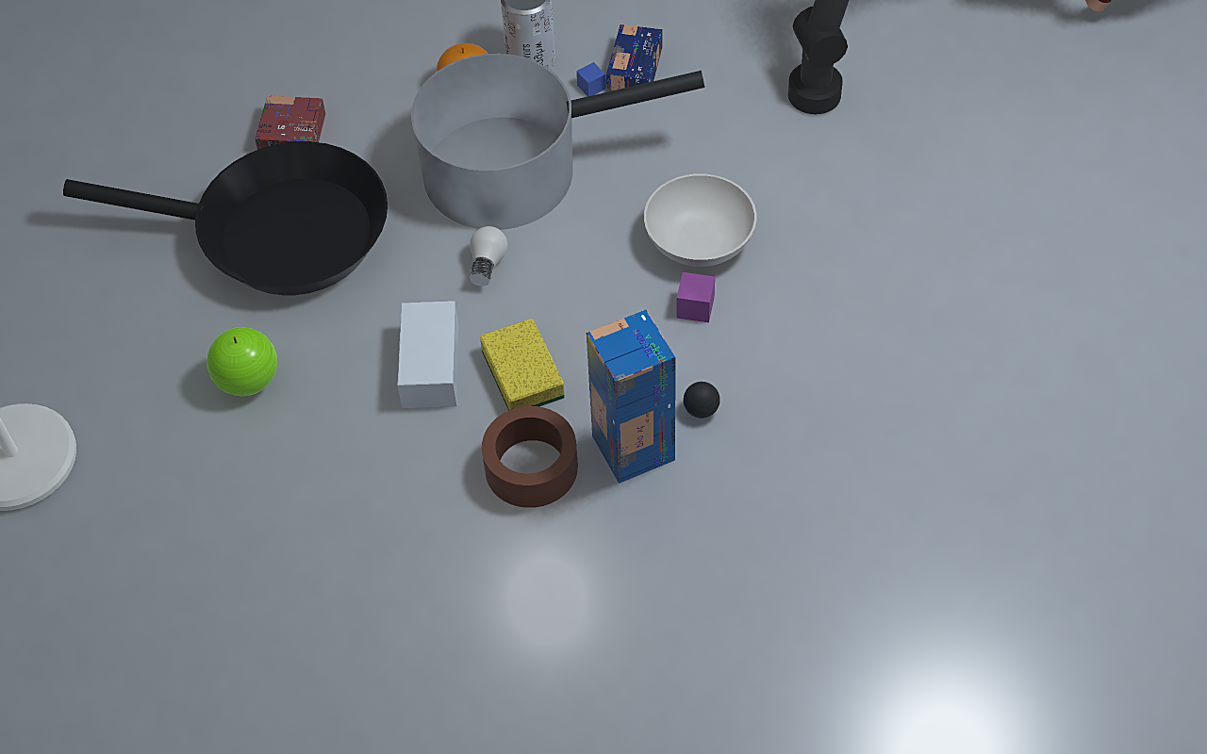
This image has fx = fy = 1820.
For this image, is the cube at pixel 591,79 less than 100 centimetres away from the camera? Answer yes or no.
no
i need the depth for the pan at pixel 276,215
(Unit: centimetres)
232 centimetres
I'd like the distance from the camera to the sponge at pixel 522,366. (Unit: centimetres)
213 centimetres
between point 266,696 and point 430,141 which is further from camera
point 430,141
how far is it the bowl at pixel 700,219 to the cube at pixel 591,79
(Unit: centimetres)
26 centimetres
